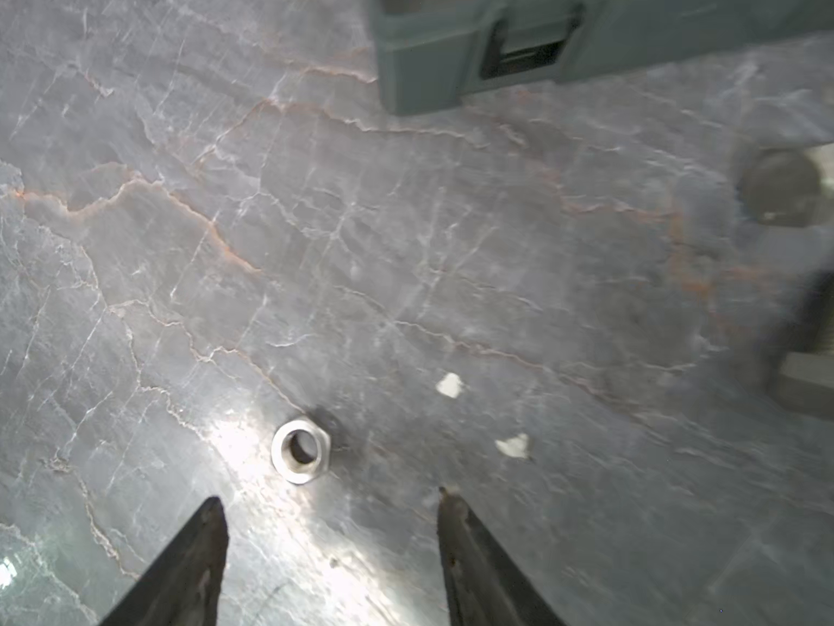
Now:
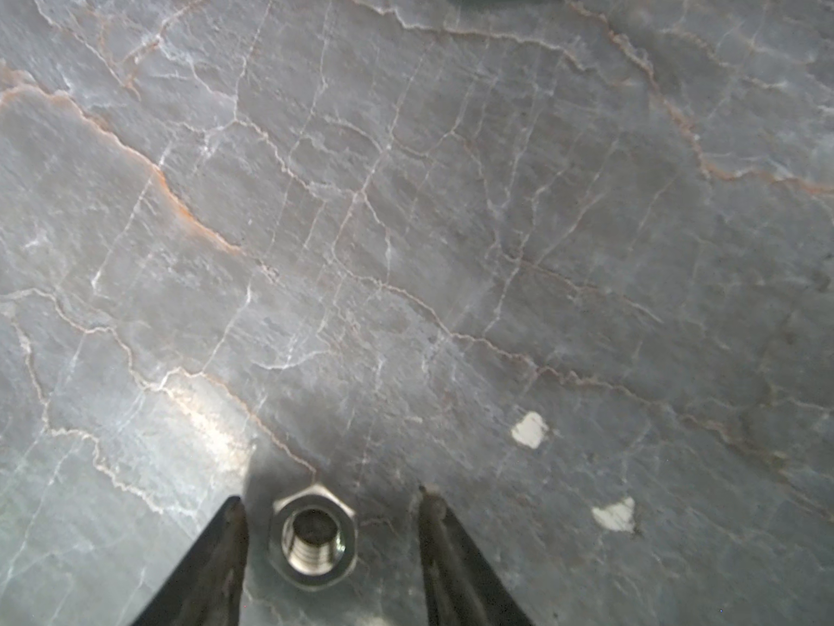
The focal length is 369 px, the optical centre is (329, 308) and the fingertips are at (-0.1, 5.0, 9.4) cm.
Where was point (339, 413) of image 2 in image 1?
[321, 375]
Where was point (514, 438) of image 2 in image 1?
[439, 391]
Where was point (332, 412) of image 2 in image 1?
[317, 374]
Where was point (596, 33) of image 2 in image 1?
[488, 124]
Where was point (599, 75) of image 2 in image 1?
[489, 150]
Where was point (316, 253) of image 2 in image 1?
[307, 272]
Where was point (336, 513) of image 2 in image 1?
[317, 439]
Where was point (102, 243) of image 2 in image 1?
[177, 270]
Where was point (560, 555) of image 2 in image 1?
[474, 474]
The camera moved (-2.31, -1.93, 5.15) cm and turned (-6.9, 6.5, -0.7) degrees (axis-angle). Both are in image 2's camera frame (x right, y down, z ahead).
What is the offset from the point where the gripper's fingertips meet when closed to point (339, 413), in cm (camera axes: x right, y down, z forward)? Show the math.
Same point in image 1: (321, 375)
Lens distortion: small
With the camera's turn undone = (321, 375) rotated by (6.9, -6.5, 0.7) degrees = (279, 330)
Parallax in y = 330 - 413 = -83 px
Pixels from centre = 330 - 308 = 22 px
Depth = (focal length * move down - pixels from centre * move ahead) / parallax = (369 * (-1.93) - 22 * 5.15) / (-83) = (-712.17 - 113.3) / (-83) = -825.47 / (-83) = 9.9 cm
Right of the camera = (x - centre x) * depth / focal length = (339 - 329) * 9.9 / 369 = 0.3 cm
Down from the camera = (y - centre y) * depth / focal length = (413 - 308) * 9.9 / 369 = 2.8 cm
From the fingertips = (right, down, depth) - fingertips = (0.3, 2.8, 9.9) - (-0.1, 5.0, 9.4) = (0.4, -2.2, 0.5) cm
Between the fingers? no
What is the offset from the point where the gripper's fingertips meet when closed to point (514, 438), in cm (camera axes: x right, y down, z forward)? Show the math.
Same point in image 1: (439, 391)
Lens distortion: small
With the camera's turn undone = (439, 391) rotated by (6.9, -6.5, 0.7) degrees = (392, 345)
Parallax in x = 392 - 514 = -122 px
Pixels from centre = 392 - 329 = 63 px
Depth = (focal length * move right - pixels from centre * move ahead) / parallax = (369 * (-2.31) - 63 * 5.15) / (-122) = (-852.39 - 324.45) / (-122) = -1176.84 / (-122) = 9.6 cm
Right of the camera: about 4.8 cm
Down from the camera: about 3.2 cm
From the fingertips = (right, down, depth) - fingertips = (4.8, 3.2, 9.6) - (-0.1, 5.0, 9.4) = (4.9, -1.8, 0.2) cm
Between the fingers? maybe
